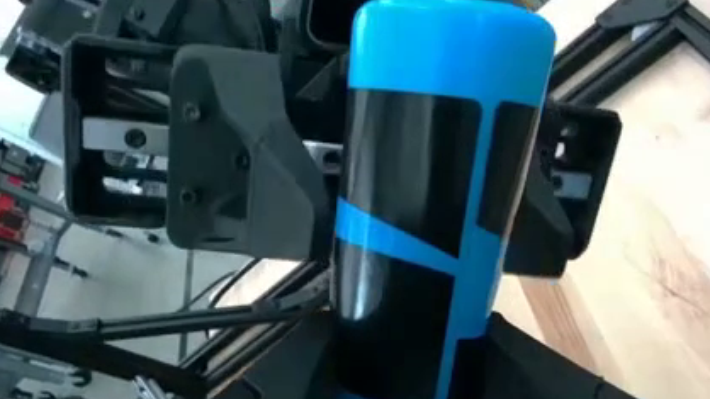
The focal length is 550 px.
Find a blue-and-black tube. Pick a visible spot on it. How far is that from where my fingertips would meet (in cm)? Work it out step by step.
Where the fingertips would meet: at (402, 333), depth ≈ 10.9 cm
Blue-and-black tube: at (449, 53), depth ≈ 8.3 cm
Ahead = object depth − fingertip depth = 8.3 − 10.9 = -2.6 cm
Right of the fingertips ≈ 0.5 cm
Down from the fingertips ≈ -4.7 cm
Distance = √(ahead² + right² + down²) = √((-2.6)² + 0.5² + (-4.7)²) = 5.4 cm
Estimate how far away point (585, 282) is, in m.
0.453
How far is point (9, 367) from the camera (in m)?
3.289
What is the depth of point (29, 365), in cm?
333.7
